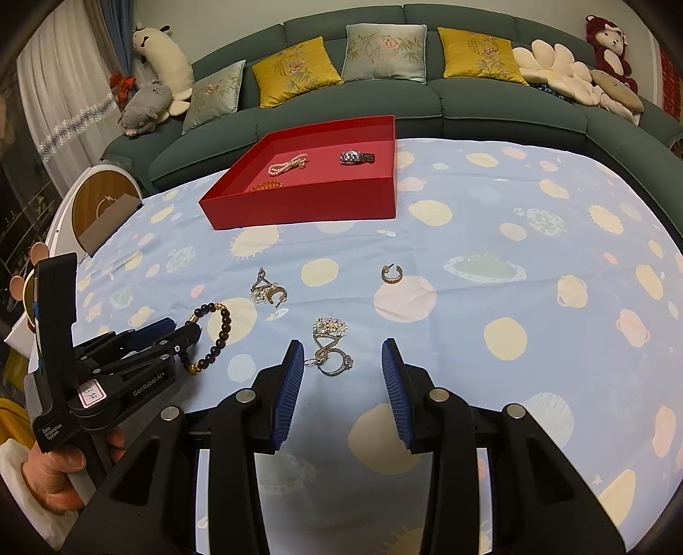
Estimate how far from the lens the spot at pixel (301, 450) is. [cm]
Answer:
Approx. 13.6 centimeters.
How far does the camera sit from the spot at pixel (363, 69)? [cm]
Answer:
Approx. 96.9 centimeters.
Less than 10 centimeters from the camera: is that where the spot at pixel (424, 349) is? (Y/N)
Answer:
N.
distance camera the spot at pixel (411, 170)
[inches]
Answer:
Approx. 12.9 inches.
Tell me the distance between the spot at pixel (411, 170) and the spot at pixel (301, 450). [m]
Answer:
Approx. 0.338 meters.
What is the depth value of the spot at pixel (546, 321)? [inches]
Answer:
Approx. 6.1 inches.
